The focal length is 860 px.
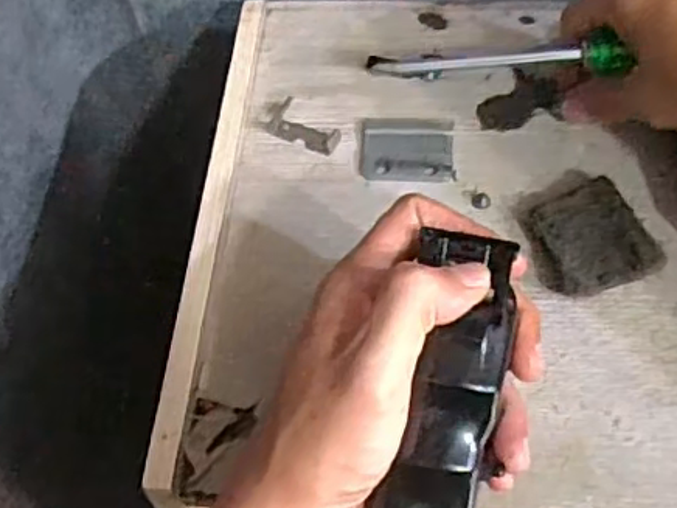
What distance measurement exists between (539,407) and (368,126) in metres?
0.17

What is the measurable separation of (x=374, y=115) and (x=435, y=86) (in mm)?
39

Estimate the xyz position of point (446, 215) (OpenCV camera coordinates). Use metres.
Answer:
(0.042, -0.015, 0.339)

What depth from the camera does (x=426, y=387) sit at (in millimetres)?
320

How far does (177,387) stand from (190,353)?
0.02m

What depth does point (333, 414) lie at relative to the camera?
29.1cm

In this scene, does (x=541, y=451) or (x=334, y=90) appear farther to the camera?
(x=334, y=90)

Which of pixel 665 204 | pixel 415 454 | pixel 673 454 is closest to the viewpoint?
pixel 415 454

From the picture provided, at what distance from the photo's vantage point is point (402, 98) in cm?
46.3

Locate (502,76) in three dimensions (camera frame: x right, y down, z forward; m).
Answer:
(0.089, -0.096, 0.471)

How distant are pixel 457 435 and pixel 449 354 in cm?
3.0

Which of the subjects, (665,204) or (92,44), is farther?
(92,44)

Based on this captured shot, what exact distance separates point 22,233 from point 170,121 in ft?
0.46

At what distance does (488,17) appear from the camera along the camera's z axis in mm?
495

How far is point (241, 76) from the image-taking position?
0.47 m

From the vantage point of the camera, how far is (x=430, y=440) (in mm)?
321

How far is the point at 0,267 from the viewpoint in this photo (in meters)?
0.51

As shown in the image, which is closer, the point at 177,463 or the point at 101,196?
the point at 177,463

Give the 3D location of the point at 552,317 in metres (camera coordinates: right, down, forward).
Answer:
(0.095, 0.028, 0.389)

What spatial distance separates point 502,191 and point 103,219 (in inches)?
12.88

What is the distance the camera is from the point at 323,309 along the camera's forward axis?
12.40 inches

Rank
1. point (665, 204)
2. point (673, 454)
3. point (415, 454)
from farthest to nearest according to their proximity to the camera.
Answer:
point (665, 204) > point (673, 454) > point (415, 454)

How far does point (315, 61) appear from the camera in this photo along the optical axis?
48.5 centimetres
